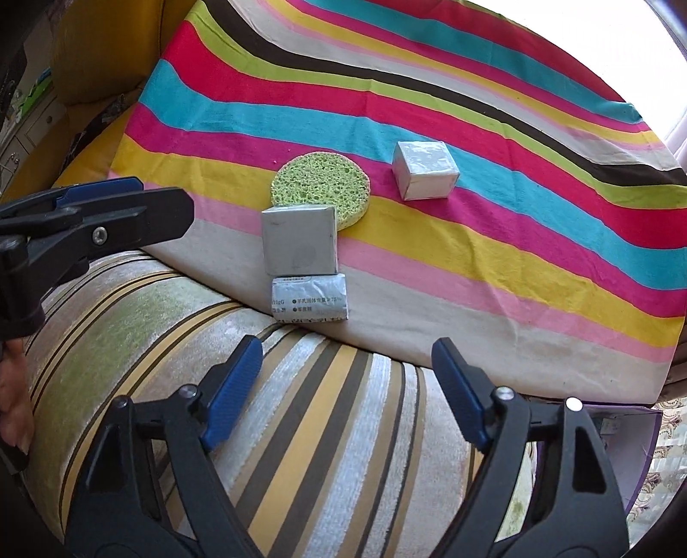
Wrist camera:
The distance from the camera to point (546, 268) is 19.3cm.
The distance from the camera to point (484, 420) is 6.6cm.
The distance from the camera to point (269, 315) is 17.8cm.
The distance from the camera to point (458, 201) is 21.5cm.
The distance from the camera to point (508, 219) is 21.1cm.
